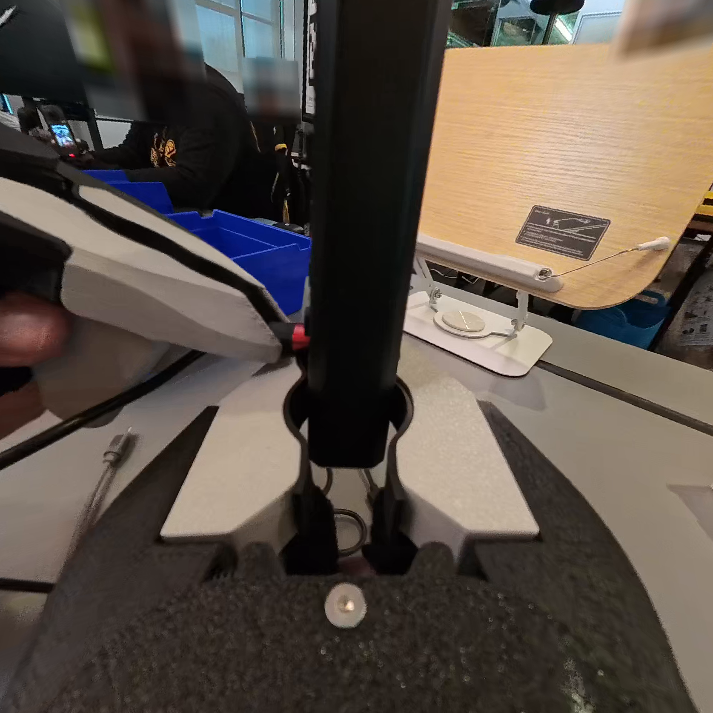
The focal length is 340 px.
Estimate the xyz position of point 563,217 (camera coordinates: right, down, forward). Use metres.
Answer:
(0.201, -0.134, 0.340)

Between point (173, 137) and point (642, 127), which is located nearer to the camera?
point (642, 127)

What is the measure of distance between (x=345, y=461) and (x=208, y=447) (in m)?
0.04

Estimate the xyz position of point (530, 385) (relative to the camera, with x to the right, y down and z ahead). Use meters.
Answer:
(0.204, 0.035, 0.403)

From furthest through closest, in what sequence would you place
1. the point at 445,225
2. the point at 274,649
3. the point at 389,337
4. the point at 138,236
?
the point at 445,225, the point at 138,236, the point at 389,337, the point at 274,649

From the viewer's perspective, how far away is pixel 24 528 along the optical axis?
20.9cm

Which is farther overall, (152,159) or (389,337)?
(152,159)

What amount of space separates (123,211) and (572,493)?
0.15 meters

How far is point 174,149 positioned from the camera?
3.390ft

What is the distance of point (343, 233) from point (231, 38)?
6.42 m

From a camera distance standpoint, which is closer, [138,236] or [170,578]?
[170,578]

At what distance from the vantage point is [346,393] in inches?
3.58

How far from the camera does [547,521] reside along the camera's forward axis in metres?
0.06

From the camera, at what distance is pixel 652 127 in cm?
31.3

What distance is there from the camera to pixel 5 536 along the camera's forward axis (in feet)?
0.67

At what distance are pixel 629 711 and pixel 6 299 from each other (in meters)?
0.14

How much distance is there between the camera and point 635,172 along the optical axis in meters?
0.32

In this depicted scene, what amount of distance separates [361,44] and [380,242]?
0.03 m

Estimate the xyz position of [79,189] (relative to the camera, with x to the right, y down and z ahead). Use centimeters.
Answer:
(-9.4, -5.6, 11.7)

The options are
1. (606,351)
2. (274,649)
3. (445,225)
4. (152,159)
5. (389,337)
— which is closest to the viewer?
(274,649)

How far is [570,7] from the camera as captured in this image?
2.92 m

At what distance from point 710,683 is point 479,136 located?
47.4 centimetres

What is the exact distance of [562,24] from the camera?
489.4 cm
